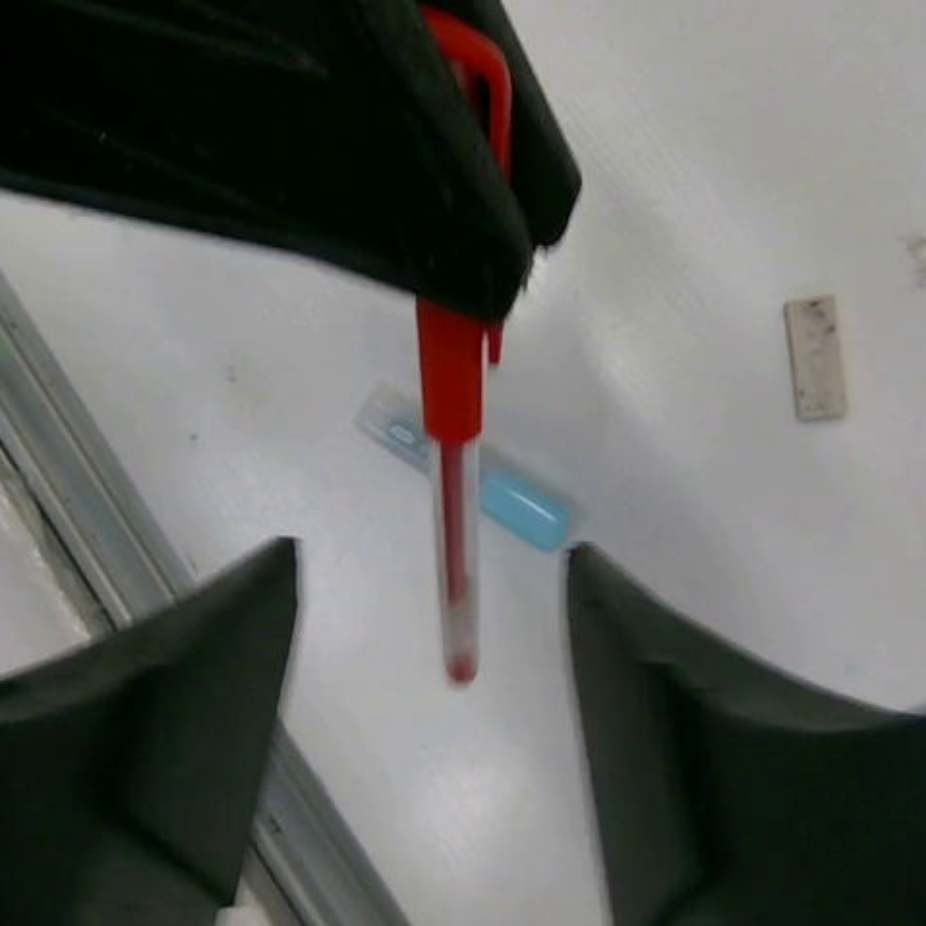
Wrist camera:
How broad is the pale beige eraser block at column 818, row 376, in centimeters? 2 cm
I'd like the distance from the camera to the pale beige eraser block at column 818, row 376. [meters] 0.34 m
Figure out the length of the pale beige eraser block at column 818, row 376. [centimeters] 5 cm
